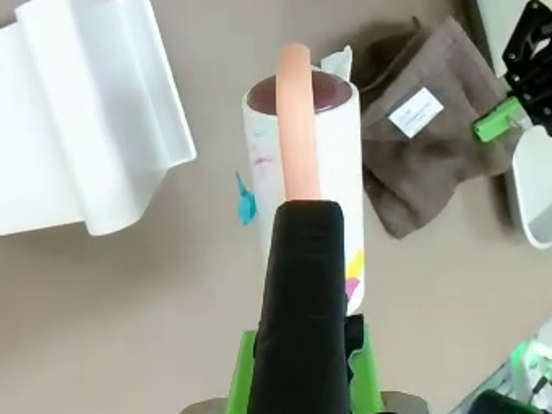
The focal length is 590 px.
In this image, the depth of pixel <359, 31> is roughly 44 cm.
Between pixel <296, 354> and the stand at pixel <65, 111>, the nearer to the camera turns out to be pixel <296, 354>.
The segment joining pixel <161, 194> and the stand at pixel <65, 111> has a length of 13 cm.
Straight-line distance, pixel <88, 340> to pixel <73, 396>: 4 cm.
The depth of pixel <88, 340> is 35 cm.
